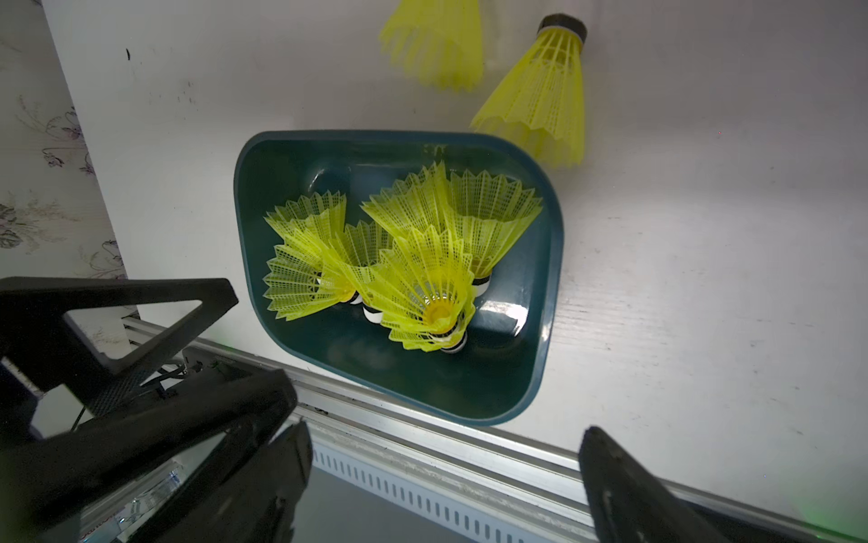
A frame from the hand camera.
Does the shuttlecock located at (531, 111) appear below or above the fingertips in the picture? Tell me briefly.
In the picture, the shuttlecock located at (531, 111) is above the fingertips.
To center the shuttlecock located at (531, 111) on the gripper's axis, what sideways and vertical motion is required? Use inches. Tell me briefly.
You'd move 1.8 inches to the right and 3.4 inches up.
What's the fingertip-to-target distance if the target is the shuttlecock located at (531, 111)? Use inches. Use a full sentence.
The Euclidean distance from the gripper fingertips to the shuttlecock located at (531, 111) is 5.5 inches.
